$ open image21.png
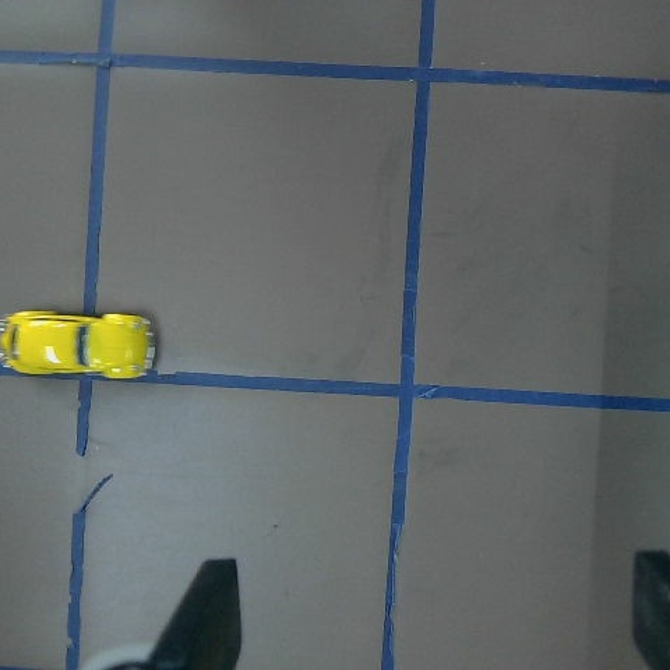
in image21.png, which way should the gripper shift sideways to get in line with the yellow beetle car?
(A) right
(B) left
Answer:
(B) left
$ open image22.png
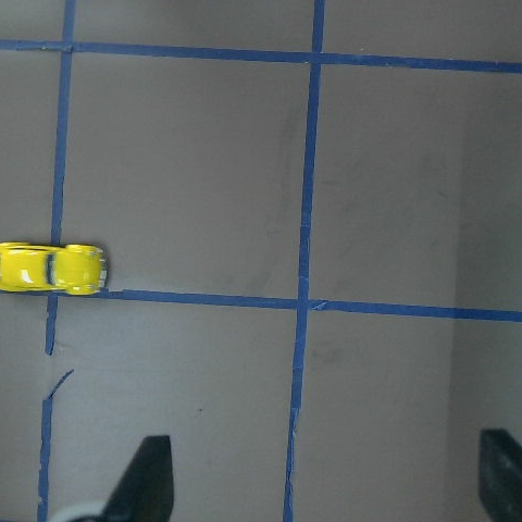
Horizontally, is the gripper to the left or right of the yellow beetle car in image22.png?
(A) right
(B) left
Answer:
(A) right
